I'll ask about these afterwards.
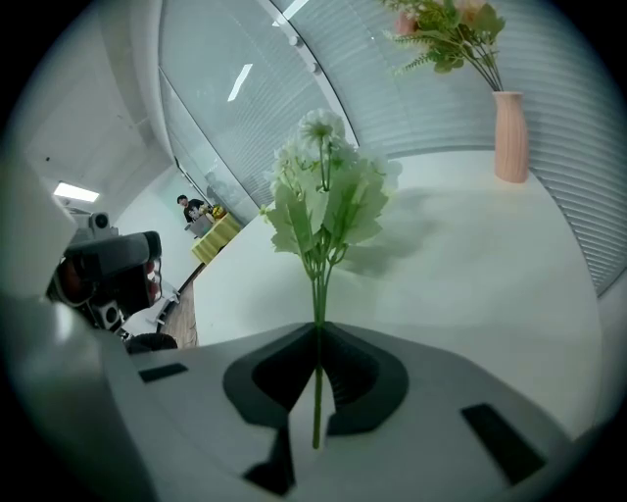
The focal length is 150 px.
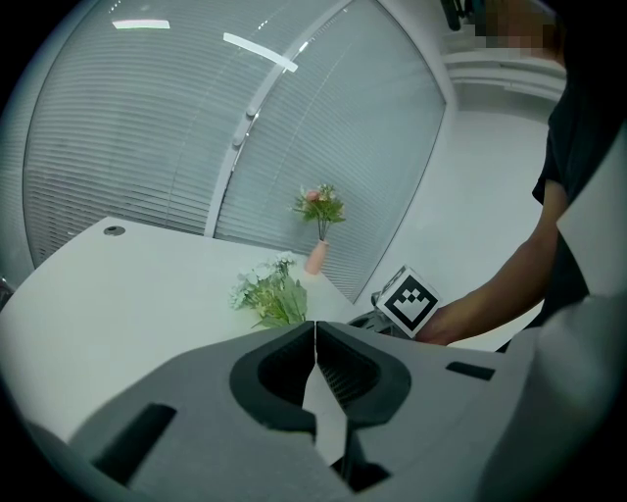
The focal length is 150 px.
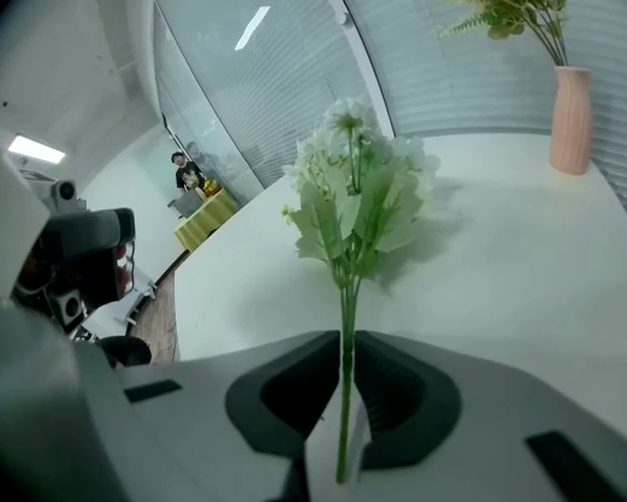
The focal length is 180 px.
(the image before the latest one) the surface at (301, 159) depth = 0.5 metres.
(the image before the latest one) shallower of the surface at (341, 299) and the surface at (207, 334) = The surface at (207, 334).
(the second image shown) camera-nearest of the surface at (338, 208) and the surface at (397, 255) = The surface at (338, 208).
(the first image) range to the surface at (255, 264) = 0.3 metres.
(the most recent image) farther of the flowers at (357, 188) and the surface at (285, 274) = The surface at (285, 274).
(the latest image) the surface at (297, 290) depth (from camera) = 0.2 metres.
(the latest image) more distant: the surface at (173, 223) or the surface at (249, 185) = The surface at (173, 223).
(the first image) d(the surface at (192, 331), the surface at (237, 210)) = 1.8 metres.
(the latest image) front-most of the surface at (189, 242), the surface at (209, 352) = The surface at (209, 352).
